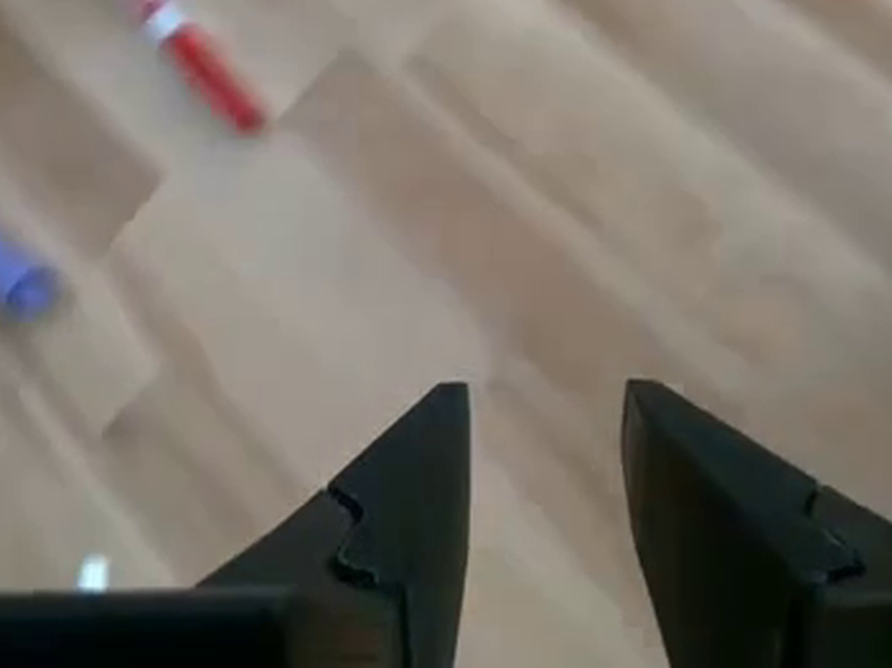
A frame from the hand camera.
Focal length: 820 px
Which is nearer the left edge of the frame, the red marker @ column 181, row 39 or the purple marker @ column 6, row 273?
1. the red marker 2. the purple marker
2. the purple marker

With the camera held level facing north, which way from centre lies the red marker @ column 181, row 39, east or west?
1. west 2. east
1. west

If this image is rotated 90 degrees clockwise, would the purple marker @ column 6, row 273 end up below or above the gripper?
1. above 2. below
1. above

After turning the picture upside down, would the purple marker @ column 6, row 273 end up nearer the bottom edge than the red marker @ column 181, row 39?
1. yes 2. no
2. no

